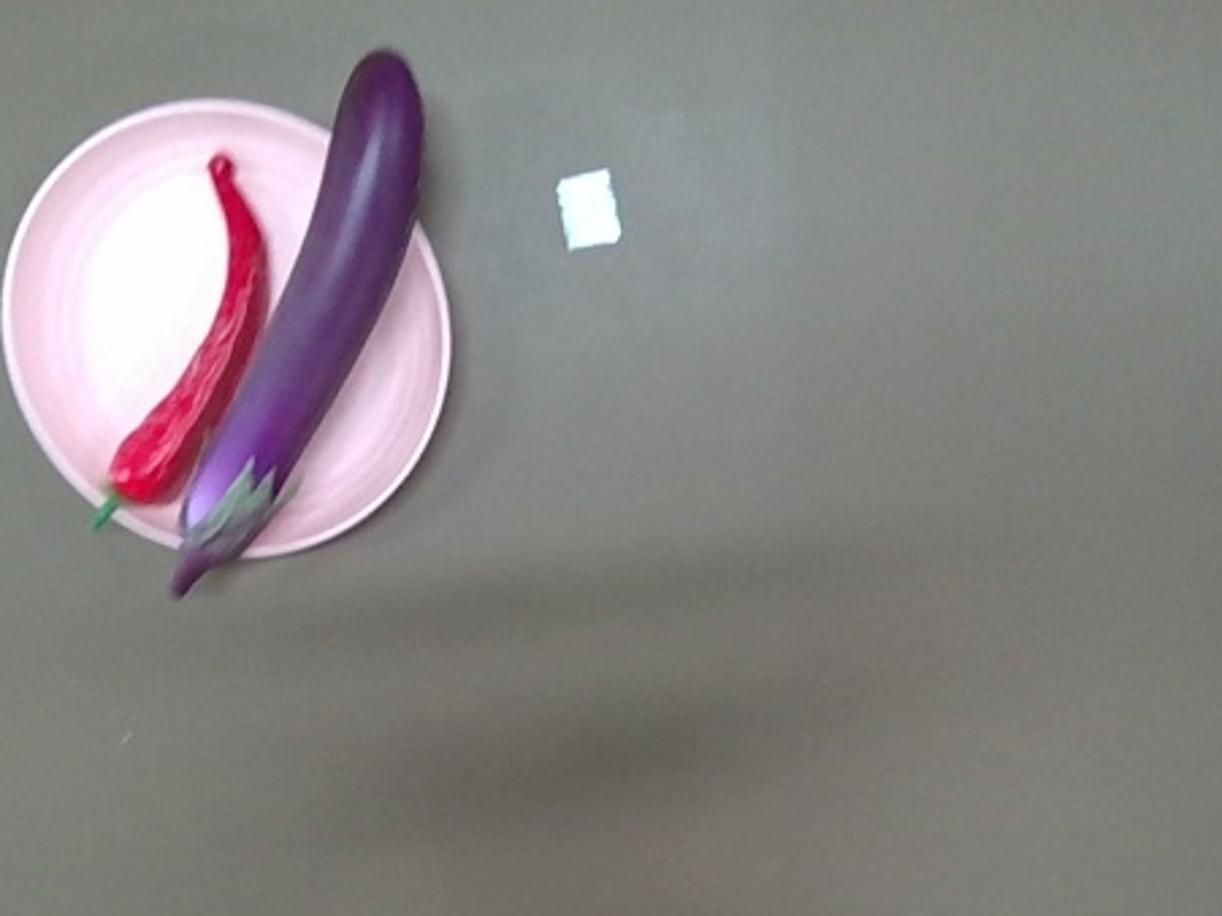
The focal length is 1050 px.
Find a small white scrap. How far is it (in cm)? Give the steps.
Pixel: (592, 207)
Opposite edges: (581, 175), (595, 247)
Span in pixels = √((595 − 581)² + (247 − 175)²) = 73 px
Real span ≈ 3.3 cm
Depth = focal length × real span ÷ span in pixels = 1050 × 3.3 ÷ 73 = 47.5 cm
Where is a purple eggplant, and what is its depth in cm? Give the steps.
Pixel: (318, 304)
Opposite edges: (220, 565), (413, 76)
Span in pixels = √((413 − 220)² + (565 − 76)²) = 526 px
Real span ≈ 22.3 cm
Depth = focal length × real span ÷ span in pixels = 1050 × 22.3 ÷ 526 = 44.5 cm
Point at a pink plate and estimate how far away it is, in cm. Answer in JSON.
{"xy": [134, 283], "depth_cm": 48.1}
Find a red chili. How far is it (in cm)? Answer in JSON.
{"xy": [204, 361], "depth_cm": 46.8}
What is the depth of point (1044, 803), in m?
0.560
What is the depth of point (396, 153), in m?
0.421
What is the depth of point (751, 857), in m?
0.558
